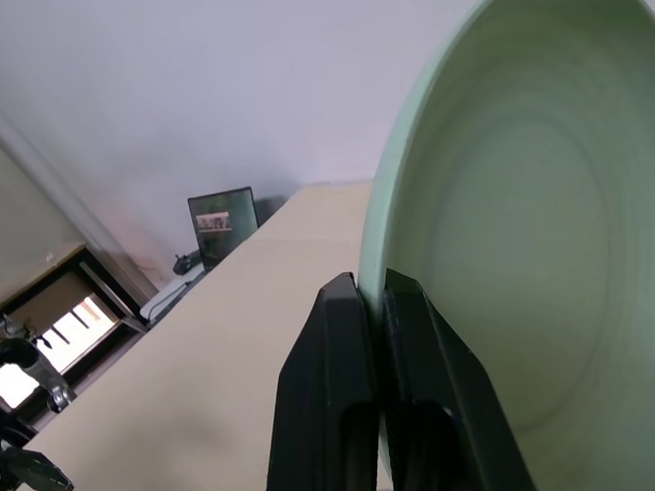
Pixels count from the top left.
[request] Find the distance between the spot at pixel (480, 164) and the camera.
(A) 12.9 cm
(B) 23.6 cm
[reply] (A)
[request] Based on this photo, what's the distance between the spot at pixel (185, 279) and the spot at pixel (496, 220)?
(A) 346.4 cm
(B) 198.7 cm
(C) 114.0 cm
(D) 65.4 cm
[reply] (C)
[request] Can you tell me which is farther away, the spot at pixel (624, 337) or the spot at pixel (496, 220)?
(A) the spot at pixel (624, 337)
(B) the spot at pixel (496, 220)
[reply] (A)
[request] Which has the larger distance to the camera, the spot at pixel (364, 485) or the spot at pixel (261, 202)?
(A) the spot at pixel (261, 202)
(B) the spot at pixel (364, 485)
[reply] (A)
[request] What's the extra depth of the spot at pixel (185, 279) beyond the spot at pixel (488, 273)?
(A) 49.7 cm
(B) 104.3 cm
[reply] (B)
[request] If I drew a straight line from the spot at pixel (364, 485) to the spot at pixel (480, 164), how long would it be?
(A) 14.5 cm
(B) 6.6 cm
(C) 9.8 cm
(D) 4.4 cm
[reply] (C)
